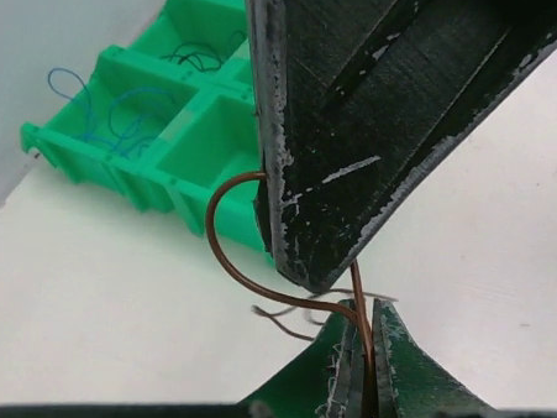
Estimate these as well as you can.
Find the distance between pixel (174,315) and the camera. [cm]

48.7 cm

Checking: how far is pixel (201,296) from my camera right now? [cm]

49.4 cm

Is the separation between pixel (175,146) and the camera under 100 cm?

yes

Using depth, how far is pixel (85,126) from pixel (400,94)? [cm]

58.0 cm

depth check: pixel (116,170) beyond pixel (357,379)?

yes

